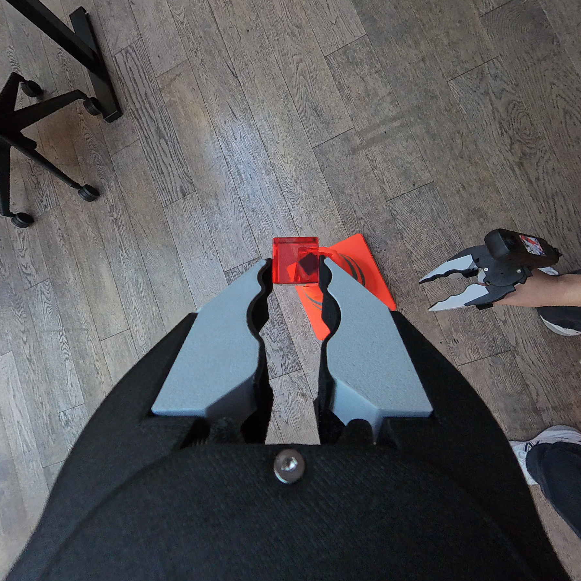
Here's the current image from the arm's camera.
Which of the spot at pixel <442, 135> or the spot at pixel <214, 136> is the shorter distance from the camera? Tell me briefly.
That would be the spot at pixel <442, 135>.
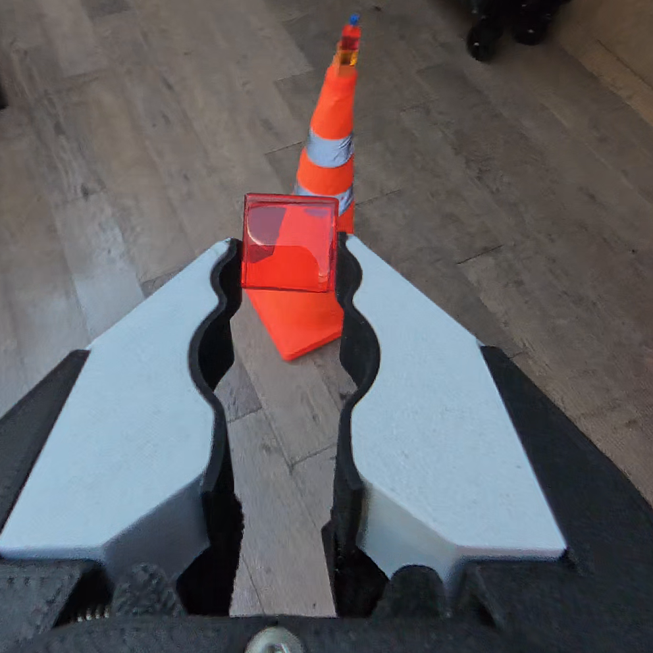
Which of the spot at pixel <481, 329> or the spot at pixel <256, 45> is the shorter distance from the camera? Tell me briefly.
That would be the spot at pixel <481, 329>.
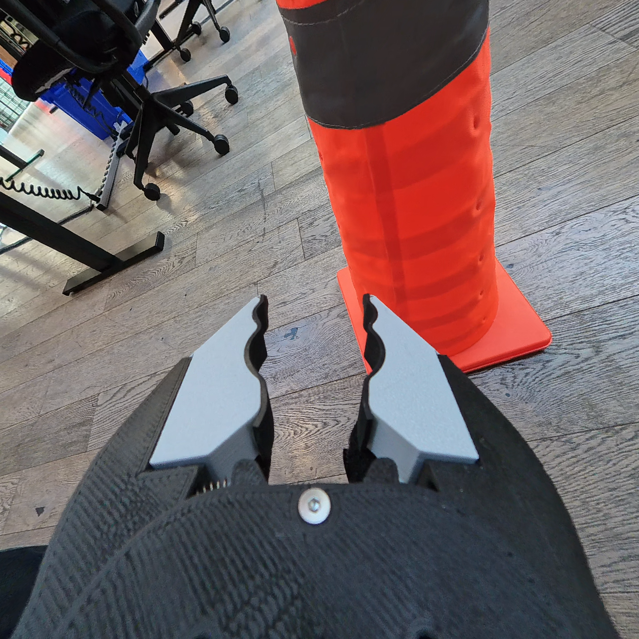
Which of the spot at pixel <130, 486> or the spot at pixel <111, 348> is the shorter distance from the camera? Tell me briefly.
That would be the spot at pixel <130, 486>.
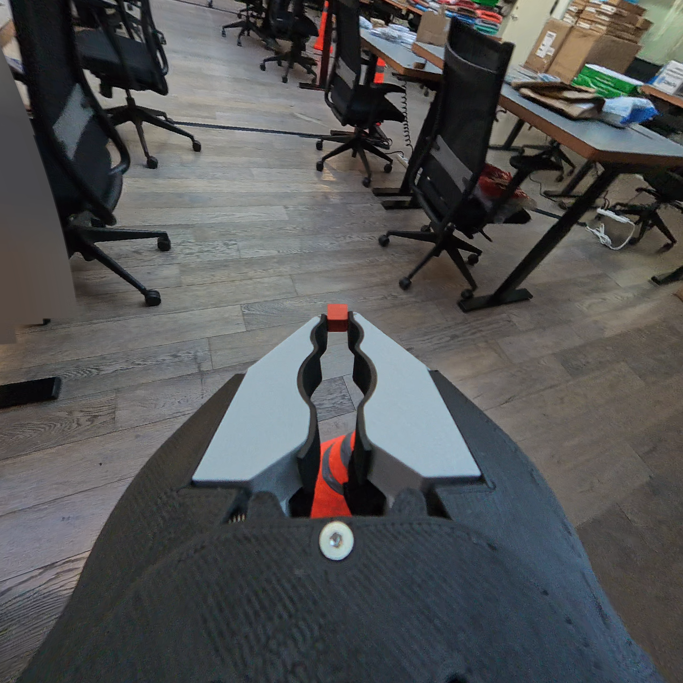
Which of the spot at pixel <399, 136> or the spot at pixel <120, 384> is the shorter distance from the camera? Tell me briefly.
That would be the spot at pixel <120, 384>.
